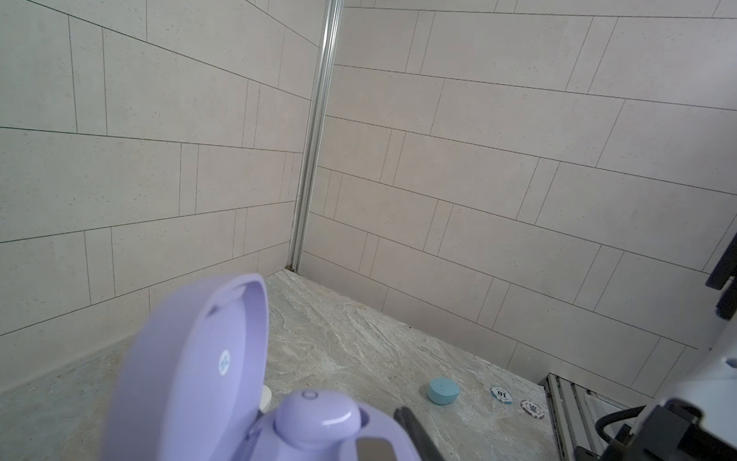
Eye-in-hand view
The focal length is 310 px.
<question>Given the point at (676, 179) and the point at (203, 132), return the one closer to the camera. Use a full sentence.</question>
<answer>Between the point at (676, 179) and the point at (203, 132), the one that comes first in depth is the point at (203, 132).</answer>
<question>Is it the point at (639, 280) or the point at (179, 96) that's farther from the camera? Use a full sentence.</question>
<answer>From the camera's viewpoint, the farther of the point at (639, 280) and the point at (179, 96) is the point at (639, 280).</answer>
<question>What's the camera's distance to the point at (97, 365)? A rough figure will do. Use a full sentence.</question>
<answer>The picture puts the point at (97, 365) at a depth of 0.42 m.</answer>
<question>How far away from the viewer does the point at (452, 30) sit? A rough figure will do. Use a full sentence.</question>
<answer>The picture puts the point at (452, 30) at a depth of 0.73 m.</answer>
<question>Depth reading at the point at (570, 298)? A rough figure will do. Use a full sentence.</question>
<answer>The z-distance from the camera to the point at (570, 298) is 0.73 m.</answer>
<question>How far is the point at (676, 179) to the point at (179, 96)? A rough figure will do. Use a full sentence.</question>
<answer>The point at (676, 179) and the point at (179, 96) are 0.90 m apart.</answer>
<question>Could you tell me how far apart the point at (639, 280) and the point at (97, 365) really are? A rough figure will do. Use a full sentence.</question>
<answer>The 3D distance between the point at (639, 280) and the point at (97, 365) comes to 1.01 m.</answer>
